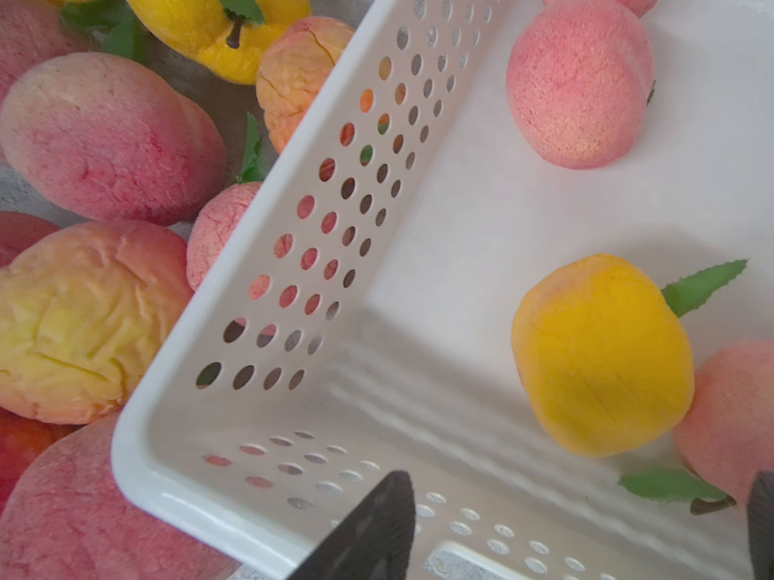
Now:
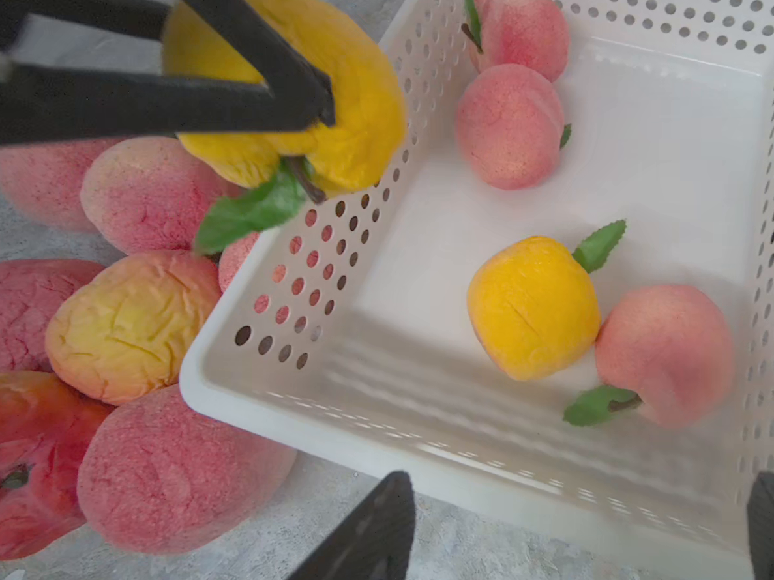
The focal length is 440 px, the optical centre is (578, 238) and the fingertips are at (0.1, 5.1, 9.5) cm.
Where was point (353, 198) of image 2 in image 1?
[366, 171]
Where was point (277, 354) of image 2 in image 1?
[261, 383]
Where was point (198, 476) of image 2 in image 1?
[149, 563]
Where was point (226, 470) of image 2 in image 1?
[187, 554]
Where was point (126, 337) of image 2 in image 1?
[56, 352]
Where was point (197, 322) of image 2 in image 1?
[156, 332]
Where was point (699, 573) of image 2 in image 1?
out of view
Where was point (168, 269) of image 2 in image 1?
[115, 255]
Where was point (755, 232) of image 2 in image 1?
out of view
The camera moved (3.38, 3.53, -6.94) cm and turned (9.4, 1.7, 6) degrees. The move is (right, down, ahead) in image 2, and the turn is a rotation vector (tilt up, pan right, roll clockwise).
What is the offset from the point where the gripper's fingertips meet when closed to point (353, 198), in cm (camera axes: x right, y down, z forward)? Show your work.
Match in image 1: (366, 171)
Lens distortion: small
With the camera's turn undone = (366, 171) rotated by (-9.4, -1.7, -6) degrees = (349, 266)
Parallax in y = 266 − 198 = 68 px
Pixels from centre = 266 − 238 = 28 px
Depth = (focal length × move down − pixels from centre × move ahead) / parallax = (440 × 3.53 − 28 × (-6.94)) / 68 = (1553.2 − (-194.32)) / 68 = 1747.52 / 68 = 25.7 cm
Right of the camera = (x − centre x) × depth / focal length = (353 − 578) × 25.7 / 440 = -13.1 cm
Down from the camera = (y − centre y) × depth / focal length = (198 − 238) × 25.7 / 440 = -2.3 cm
From the fingertips = (right, down, depth) − fingertips = (-13.1, -2.3, 25.7) − (0.1, 5.1, 9.5) = (-13.2, -7.4, 16.2) cm
If I closed now, would that point be between the fingertips? no
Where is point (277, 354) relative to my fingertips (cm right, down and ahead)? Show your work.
Match in image 1: (261, 383)
Lens distortion: small
With the camera's turn undone = (261, 383) rotated by (-9.4, -1.7, -6) degrees = (237, 511)
Parallax in y = 511 − 354 = 157 px
Pixels from centre = 511 − 238 = 273 px
Depth = (focal length × move down − pixels from centre × move ahead) / parallax = (440 × 3.53 − 273 × (-6.94)) / 157 = (1553.2 − (-1894.62)) / 157 = 3447.82 / 157 = 22.0 cm
Right of the camera ≈ -15.1 cm
Down from the camera ≈ 5.4 cm
From the fingertips = (right, down, depth) − fingertips = (-15.1, 5.4, 22.0) − (0.1, 5.1, 9.5) = (-15.2, 0.3, 12.5) cm
If I closed now, would that point be between the fingertips? no
